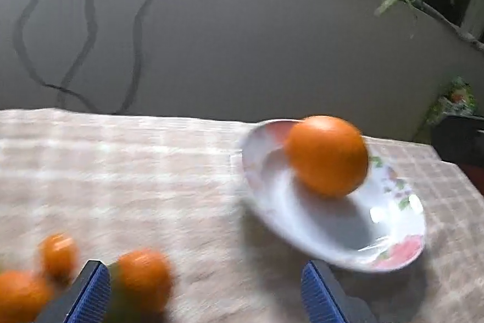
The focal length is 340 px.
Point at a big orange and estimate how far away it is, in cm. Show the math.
Pixel: (327, 150)
Endpoints: (308, 117), (350, 193)
Apparent span = sqrt((350 - 308)^2 + (193 - 117)^2) = 87 px
True span: about 7.1 cm
Depth = focal length * true span / apparent span = 340 * 7.1 / 87 = 27.7 cm
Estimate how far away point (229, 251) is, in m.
0.230
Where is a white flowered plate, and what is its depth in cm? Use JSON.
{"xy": [372, 229], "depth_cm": 26.6}
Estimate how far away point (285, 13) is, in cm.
56.9
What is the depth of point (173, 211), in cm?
24.8
